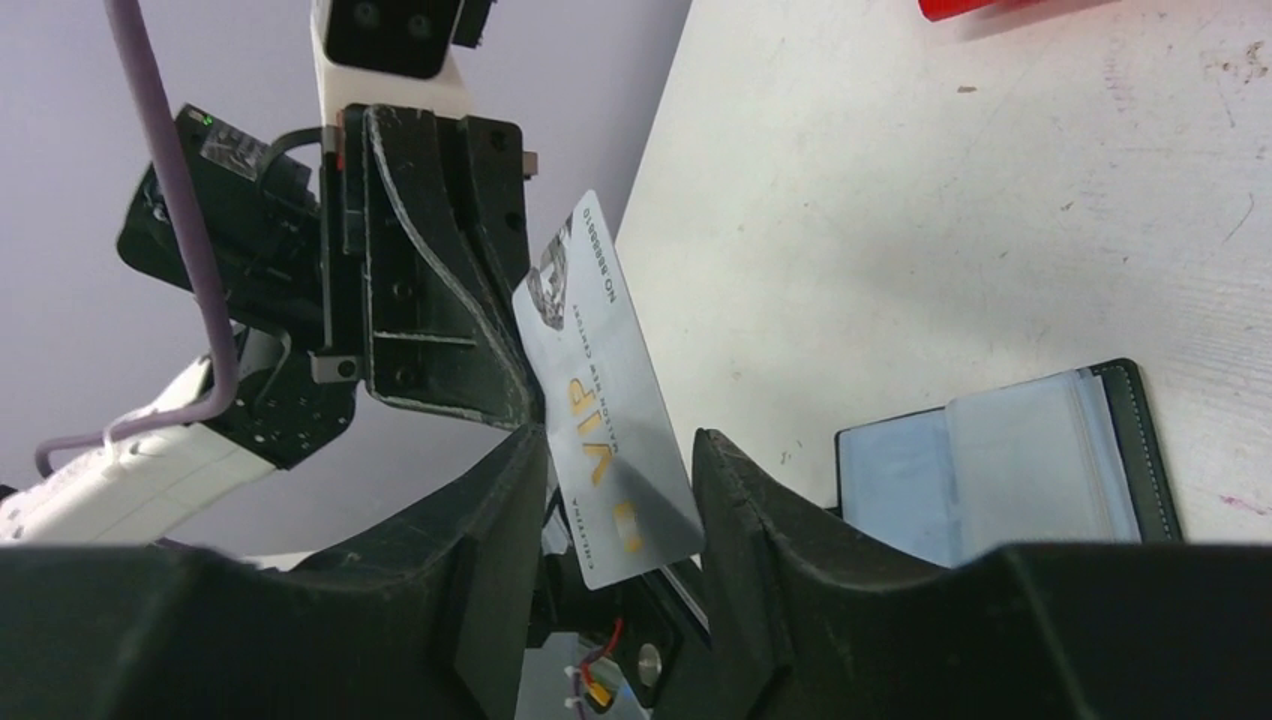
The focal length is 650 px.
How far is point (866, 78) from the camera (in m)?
0.426
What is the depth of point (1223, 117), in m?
0.249
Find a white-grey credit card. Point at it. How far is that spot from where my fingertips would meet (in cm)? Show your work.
Where the fingertips would meet: pixel (617, 439), depth ≈ 14.9 cm
White-grey credit card: pixel (611, 438), depth ≈ 15.4 cm
Forward = object depth - fingertip depth = 15.4 - 14.9 = 0.5 cm
Right of the fingertips ≈ -0.2 cm
Down from the fingertips ≈ 0.1 cm
Distance = √(forward² + right² + down²) = √(0.5² + (-0.2)² + 0.1²) = 0.5 cm
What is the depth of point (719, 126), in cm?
57.8
